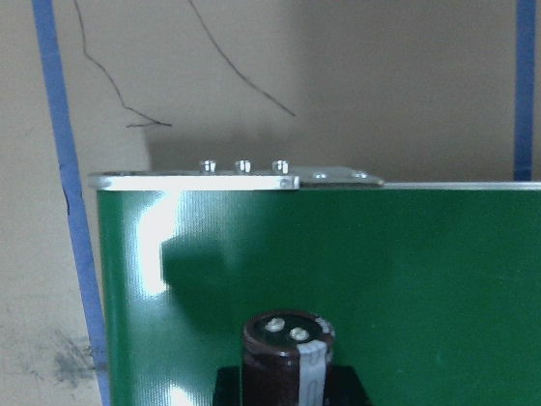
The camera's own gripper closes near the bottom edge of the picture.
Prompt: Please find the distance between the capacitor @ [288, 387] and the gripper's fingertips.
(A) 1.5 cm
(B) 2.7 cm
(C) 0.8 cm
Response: B

